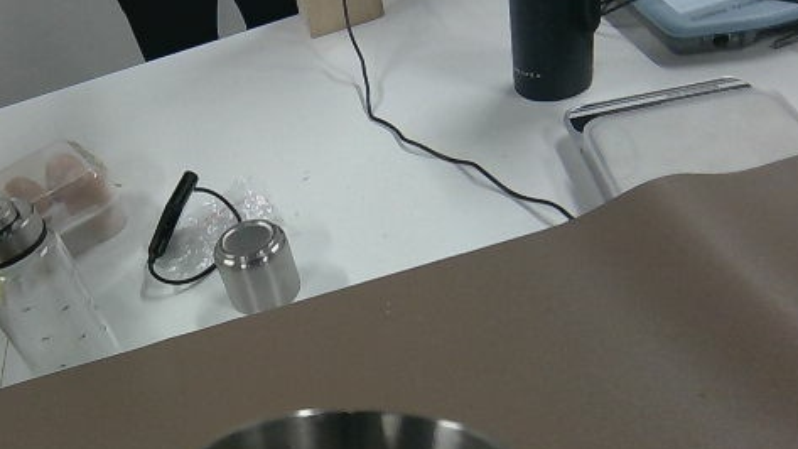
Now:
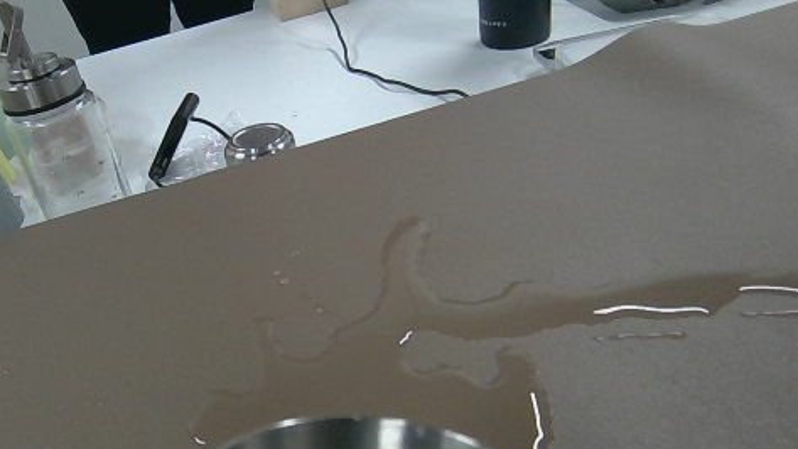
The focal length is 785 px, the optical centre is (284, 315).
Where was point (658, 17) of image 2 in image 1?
[715, 72]
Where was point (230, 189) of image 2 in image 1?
[183, 370]
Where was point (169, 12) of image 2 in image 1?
out of view
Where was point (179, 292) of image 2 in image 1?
out of view
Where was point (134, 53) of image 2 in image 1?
[157, 73]
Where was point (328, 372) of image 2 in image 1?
out of view
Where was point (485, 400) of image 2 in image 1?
out of view
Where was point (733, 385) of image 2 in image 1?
out of view
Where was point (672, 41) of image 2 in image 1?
[683, 206]
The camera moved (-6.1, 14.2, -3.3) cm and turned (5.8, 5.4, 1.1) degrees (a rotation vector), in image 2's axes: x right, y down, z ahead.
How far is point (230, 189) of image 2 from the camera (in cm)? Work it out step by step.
Match in image 1: (183, 370)
Lens distortion: small
Corrected for the turn = (183, 370) rotated by (-5.8, -5.4, -1.1) degrees = (107, 455)
Parallax in y = 455 − 189 = 266 px
Pixels from centre = 455 − 315 = 140 px
Depth = (focal length × move down − pixels from centre × move ahead) / parallax = (785 × 14.2 − 140 × (-3.3)) / 266 = (11147 − (-462)) / 266 = 11609 / 266 = 43.6 cm
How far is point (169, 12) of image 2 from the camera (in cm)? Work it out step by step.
Match in image 1: out of view, so can't triangulate
Depth ≈ 161.9 cm
